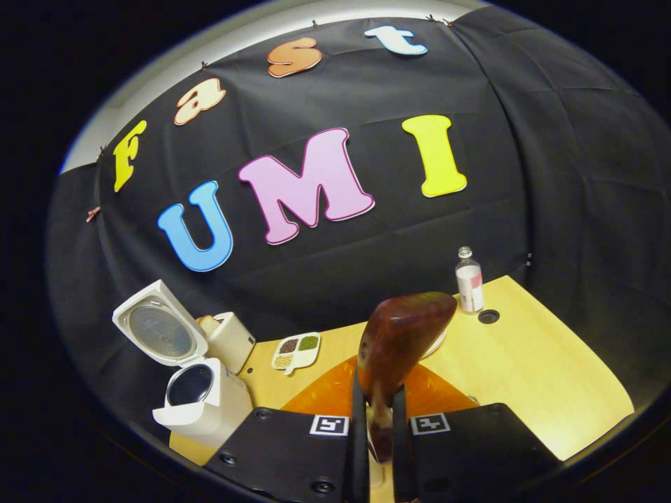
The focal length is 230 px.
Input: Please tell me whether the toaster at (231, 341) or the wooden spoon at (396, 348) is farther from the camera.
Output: The toaster.
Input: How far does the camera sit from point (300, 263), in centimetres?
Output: 69.7 centimetres.
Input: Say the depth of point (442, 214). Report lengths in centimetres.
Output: 62.9 centimetres.
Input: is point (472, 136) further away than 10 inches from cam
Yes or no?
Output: Yes.
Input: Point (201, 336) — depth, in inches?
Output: 17.1 inches.
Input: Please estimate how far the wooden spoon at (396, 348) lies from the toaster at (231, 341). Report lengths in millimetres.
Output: 716 millimetres.
